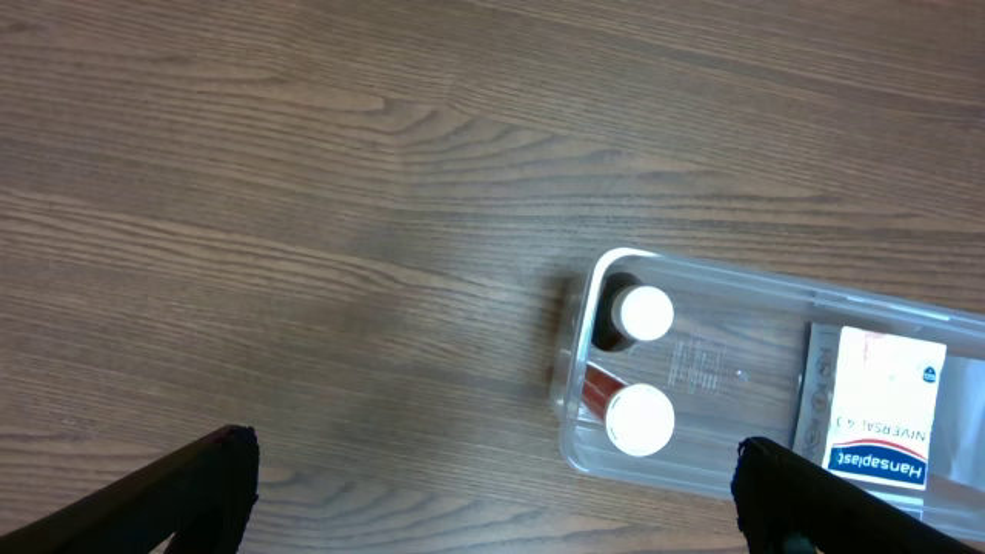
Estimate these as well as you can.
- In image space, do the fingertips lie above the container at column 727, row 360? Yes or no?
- No
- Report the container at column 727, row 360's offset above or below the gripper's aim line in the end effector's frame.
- Down by 0.159 metres
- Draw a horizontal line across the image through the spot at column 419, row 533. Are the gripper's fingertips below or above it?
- Above
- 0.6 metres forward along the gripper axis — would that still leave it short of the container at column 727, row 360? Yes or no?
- No
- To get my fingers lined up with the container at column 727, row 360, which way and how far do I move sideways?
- Right by 0.183 metres
